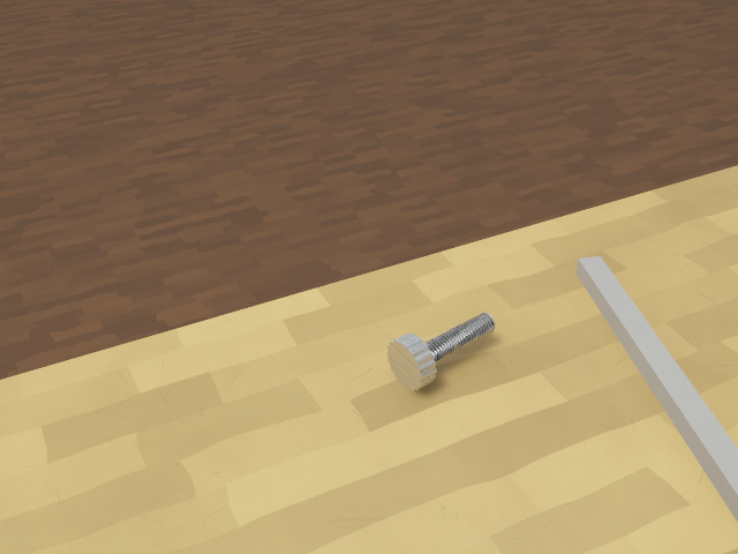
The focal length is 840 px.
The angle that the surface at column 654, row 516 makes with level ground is 0 degrees.
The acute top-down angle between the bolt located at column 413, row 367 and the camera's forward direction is 54 degrees.
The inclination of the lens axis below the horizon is 35 degrees.
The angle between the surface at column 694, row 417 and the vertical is 89 degrees.
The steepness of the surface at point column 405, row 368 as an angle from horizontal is 90 degrees.
